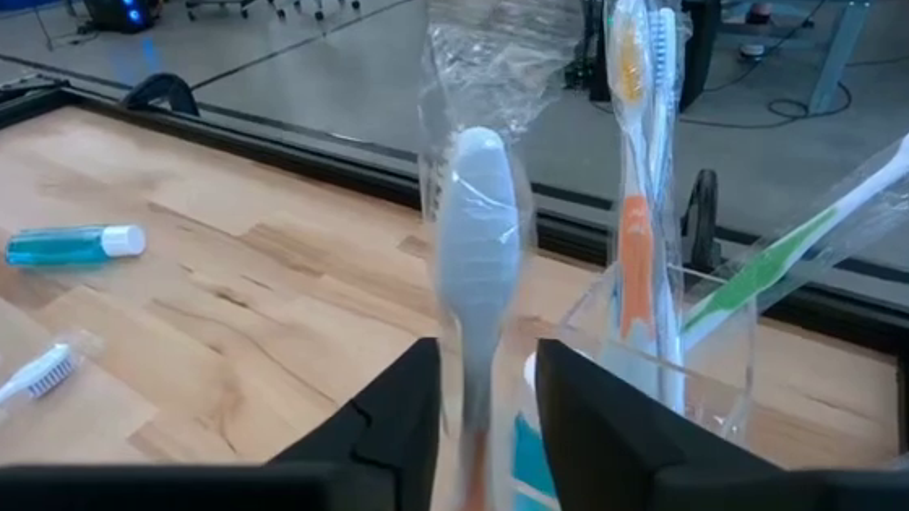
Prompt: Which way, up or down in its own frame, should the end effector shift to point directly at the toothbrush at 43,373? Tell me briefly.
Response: Go down.

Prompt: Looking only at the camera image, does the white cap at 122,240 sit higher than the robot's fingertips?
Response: Yes.

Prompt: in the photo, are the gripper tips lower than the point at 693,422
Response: No.

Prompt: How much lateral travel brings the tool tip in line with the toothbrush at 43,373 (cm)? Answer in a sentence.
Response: The left/right gap between the gripper fingers and the toothbrush at 43,373 measures 22.9 cm left.

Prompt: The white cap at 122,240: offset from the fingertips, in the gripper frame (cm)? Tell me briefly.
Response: Shift 24.1 cm left, 5.8 cm down and 26.9 cm forward.

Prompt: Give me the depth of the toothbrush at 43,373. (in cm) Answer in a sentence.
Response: Looking through the camera, the toothbrush at 43,373 is about 28.8 cm away.

